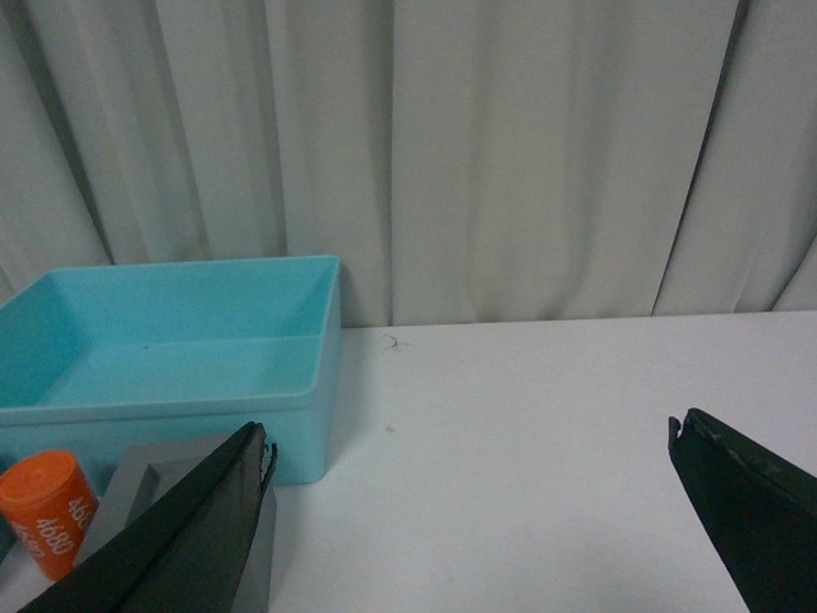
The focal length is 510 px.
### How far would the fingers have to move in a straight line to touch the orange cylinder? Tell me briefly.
Measured from the fingertips, the orange cylinder is 330 mm away.

